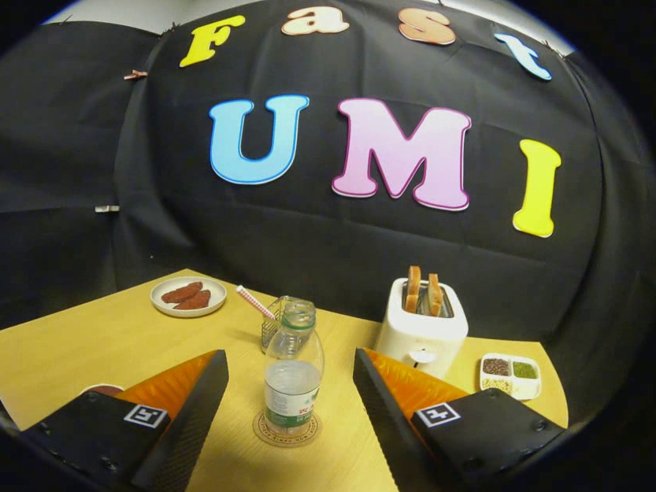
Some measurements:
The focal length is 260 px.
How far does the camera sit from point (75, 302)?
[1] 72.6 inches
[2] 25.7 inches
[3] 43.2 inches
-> [2]
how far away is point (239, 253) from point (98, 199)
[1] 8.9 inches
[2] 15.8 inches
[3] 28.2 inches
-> [3]
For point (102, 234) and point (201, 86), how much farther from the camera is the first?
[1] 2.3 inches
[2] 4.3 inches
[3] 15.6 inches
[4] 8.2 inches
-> [2]
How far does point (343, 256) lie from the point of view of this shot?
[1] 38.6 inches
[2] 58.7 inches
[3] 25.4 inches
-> [3]
